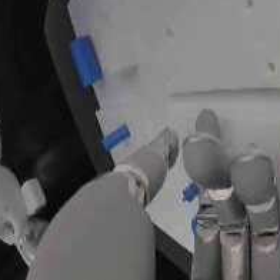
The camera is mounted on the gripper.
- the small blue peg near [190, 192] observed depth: 20.3 centimetres
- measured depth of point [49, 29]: 54.0 centimetres
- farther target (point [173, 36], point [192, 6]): point [173, 36]
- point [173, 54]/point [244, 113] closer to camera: point [244, 113]
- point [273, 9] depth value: 7.8 centimetres
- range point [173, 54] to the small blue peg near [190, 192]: 11.6 centimetres
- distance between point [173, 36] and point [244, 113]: 7.3 centimetres
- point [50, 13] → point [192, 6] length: 49.1 centimetres
